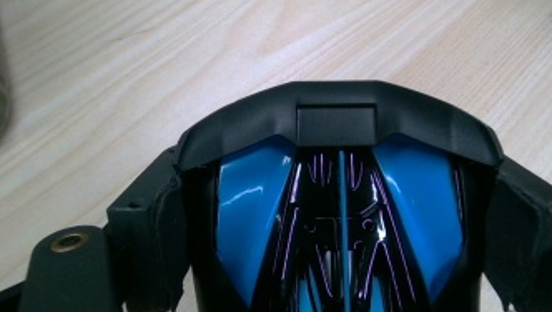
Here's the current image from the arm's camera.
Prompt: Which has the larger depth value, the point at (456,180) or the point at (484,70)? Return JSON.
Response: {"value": "point at (484,70)"}

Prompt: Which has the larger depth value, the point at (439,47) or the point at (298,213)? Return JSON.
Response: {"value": "point at (439,47)"}

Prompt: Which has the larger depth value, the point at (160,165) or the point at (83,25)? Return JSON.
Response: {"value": "point at (83,25)"}

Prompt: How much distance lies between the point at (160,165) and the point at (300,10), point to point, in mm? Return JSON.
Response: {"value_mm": 139}

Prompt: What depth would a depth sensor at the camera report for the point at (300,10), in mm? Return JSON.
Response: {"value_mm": 192}

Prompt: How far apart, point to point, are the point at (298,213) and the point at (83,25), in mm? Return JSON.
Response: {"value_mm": 172}

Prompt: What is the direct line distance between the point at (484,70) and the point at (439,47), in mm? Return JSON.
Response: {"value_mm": 25}

